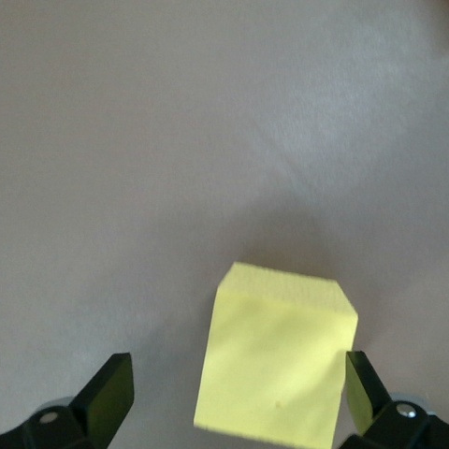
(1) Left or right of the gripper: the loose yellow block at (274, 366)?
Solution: Right, as far as I can tell.
